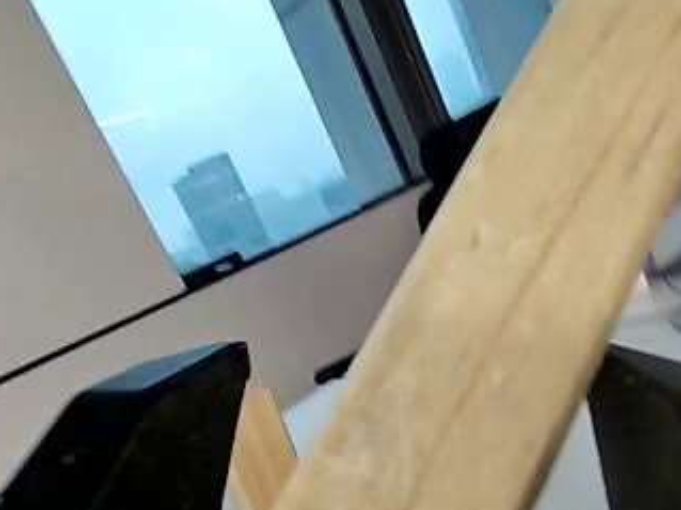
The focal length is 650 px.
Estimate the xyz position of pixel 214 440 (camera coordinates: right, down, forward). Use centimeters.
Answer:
(-1.7, 2.6, 9.0)

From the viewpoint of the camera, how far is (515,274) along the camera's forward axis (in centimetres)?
7.9

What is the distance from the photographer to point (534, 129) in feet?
0.286

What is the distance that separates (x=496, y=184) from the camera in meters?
0.085

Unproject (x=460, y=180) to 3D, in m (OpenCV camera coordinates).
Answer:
(0.016, -0.010, 0.088)

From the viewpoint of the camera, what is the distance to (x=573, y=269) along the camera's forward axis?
0.077 meters

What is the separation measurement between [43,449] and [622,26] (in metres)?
0.088

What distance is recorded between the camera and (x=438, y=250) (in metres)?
0.083

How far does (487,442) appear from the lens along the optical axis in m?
0.070

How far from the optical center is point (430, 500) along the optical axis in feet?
0.223

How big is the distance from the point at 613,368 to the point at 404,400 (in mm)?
31

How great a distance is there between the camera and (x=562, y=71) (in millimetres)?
90

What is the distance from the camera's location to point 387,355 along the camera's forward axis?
78mm

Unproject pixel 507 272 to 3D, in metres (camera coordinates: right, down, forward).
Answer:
(0.021, 0.002, 0.079)

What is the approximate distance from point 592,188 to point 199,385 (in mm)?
57

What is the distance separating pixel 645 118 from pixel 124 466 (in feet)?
0.248
